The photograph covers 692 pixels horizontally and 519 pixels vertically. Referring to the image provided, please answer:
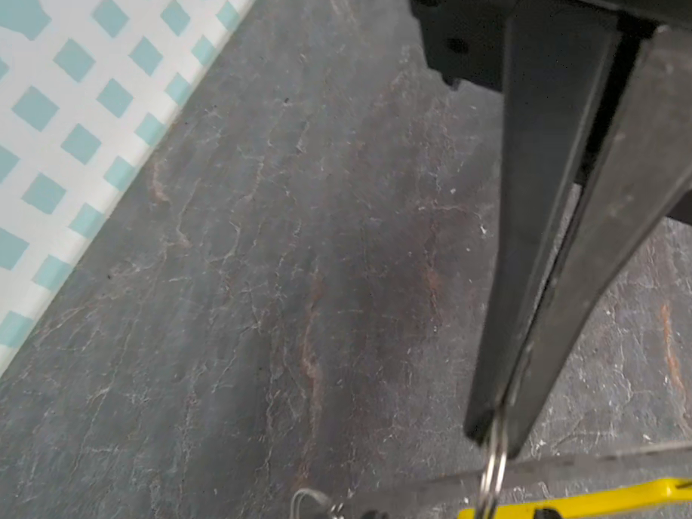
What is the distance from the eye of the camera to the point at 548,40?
3.44 inches

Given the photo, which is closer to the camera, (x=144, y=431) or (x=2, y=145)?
(x=144, y=431)

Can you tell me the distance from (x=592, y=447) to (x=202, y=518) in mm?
272

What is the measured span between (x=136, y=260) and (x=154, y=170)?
106 millimetres

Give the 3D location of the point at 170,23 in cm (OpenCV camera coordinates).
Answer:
(-19.6, -25.9, 65.1)

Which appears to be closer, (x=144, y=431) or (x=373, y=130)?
(x=144, y=431)

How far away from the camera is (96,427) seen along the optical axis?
0.47 metres

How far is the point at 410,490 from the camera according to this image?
0.33 meters

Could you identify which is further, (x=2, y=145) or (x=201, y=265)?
(x=2, y=145)

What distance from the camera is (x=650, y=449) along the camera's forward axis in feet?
0.87

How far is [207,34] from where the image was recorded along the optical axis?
692mm

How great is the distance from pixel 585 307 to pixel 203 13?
69.9 cm

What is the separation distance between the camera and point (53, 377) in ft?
1.69

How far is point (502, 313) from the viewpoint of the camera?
0.09 m

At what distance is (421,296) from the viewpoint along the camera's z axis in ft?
1.27

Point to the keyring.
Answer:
(492, 481)

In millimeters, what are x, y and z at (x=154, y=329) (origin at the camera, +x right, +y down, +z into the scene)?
(-159, 56, 490)

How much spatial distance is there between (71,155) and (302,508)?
432 millimetres
